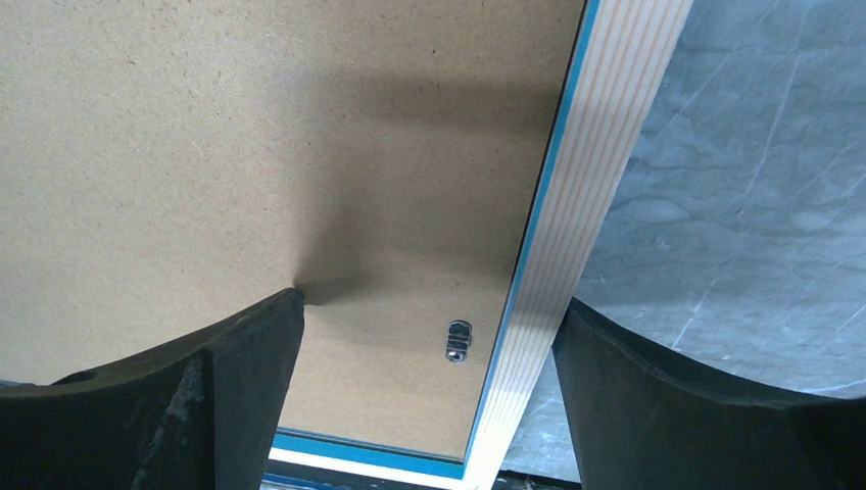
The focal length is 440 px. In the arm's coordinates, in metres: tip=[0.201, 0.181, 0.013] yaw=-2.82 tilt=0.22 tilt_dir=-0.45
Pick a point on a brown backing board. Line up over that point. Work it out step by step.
Brown backing board: at (253, 148)
Spot straight below the gripper: (424, 297)
Error right in the image: about -0.047 m
Error up in the image: about 0.052 m
Image right, in the arm's axes = (cos(yaw), sin(yaw)) = (cos(-2.82), sin(-2.82)) = (-0.949, -0.316)
Image up, in the arm's axes = (-sin(yaw), cos(yaw)) = (0.316, -0.949)
Move = error right * image right + error up * image up = -0.047 * (-0.949, -0.316) + 0.052 * (0.316, -0.949) = (0.061, -0.034) m
Goal = tip + move = (0.201, 0.181) + (0.061, -0.034) = (0.262, 0.147) m
Length of the move = sqrt(0.061^2 + (-0.034)^2) = 0.070 m
Lined up before the move (within 0.02 m)? 0.070 >= 0.02, so no
